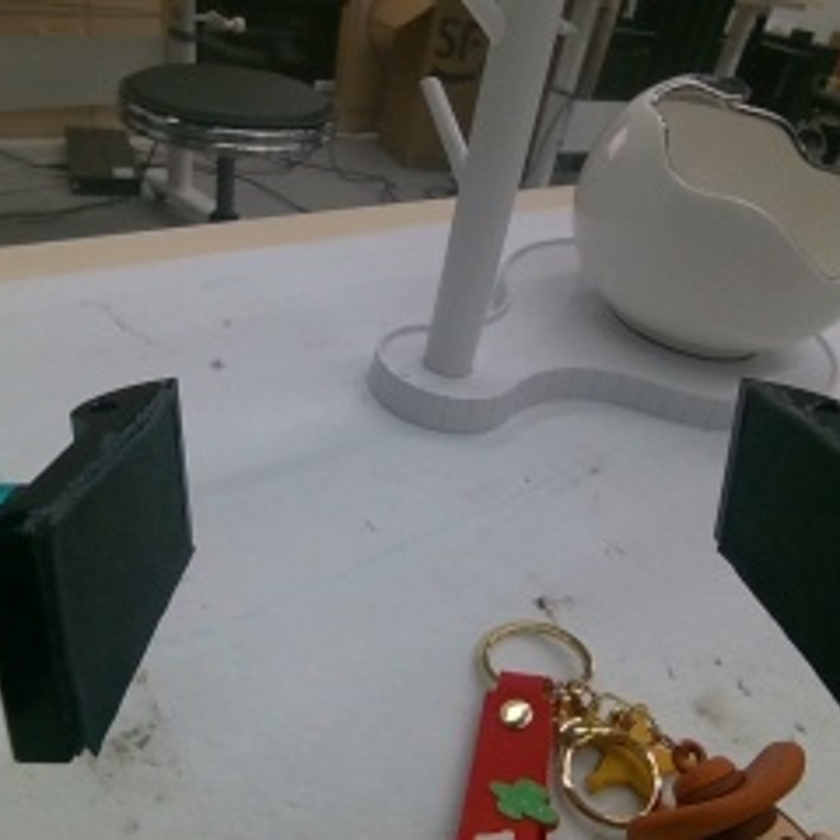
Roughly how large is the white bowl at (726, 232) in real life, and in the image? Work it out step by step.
Physical span ~ 12.0 cm
Opposite edges: (603, 141), (830, 322)
Span in the image = sqrt((830 - 603)**2 + (322 - 141)**2) = 290 px
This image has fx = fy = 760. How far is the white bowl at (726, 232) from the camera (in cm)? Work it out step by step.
Depth = focal length * physical span / span in the image = 760 * 12.0 / 290 = 31.4 cm
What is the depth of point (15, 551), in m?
0.064
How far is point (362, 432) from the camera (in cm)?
27.7
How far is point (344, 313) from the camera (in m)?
0.350
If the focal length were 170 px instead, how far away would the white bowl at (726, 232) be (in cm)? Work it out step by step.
Depth = focal length * physical span / span in the image = 170 * 12.0 / 290 = 7.0 cm
